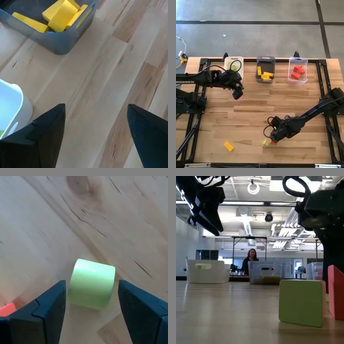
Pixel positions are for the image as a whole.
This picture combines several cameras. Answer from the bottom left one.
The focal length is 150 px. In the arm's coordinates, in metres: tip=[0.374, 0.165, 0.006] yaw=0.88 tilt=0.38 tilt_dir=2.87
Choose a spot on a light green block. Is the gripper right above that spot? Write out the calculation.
Light green block: pixel (90, 275)
Spot straight below the gripper: (93, 286)
Offset right in the image ≈ -0.003 m
Offset up in the image ≈ 0.008 m
Image right, in the arm's axes = (cos(yaw), sin(yaw)) = (cos(0.88), sin(0.88)) = (0.637, 0.771)
Image up, in the arm's axes = (-sin(yaw), cos(yaw)) = (-0.771, 0.637)
Move = offset right · image right + offset up · image up = -0.003 · (0.637, 0.771) + 0.008 · (-0.771, 0.637) = (-0.008, 0.003) m
Goal = tip + move = (0.374, 0.165) + (-0.008, 0.003) = (0.366, 0.168) m
Length of the move = √((-0.008)² + 0.003²) = 0.009 m
Lined up (within 0.02 m)? 0.009 < 0.02, so yes
